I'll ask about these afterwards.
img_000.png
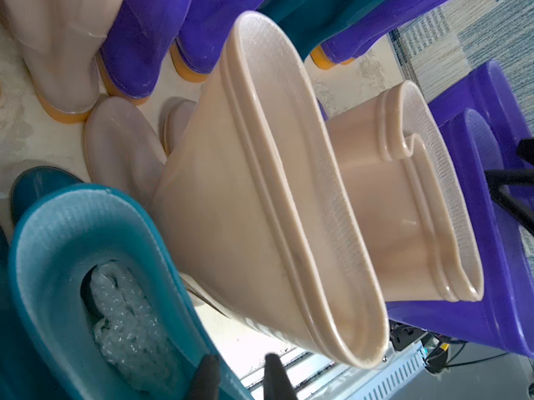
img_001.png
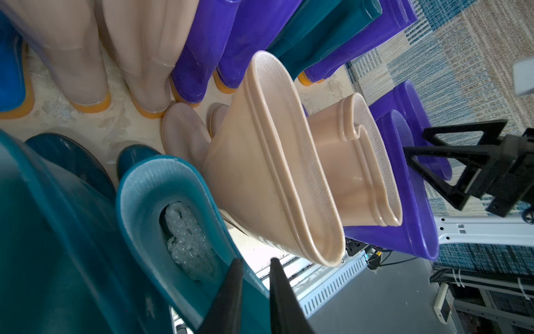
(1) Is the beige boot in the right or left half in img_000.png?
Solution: right
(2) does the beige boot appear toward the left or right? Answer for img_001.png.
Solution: right
